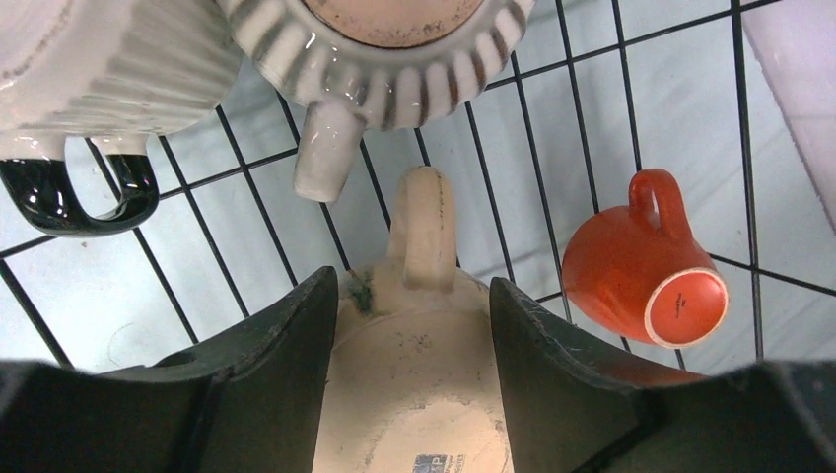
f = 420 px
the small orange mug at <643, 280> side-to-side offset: Right: 96 mm.
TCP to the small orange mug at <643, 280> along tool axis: 18 mm.
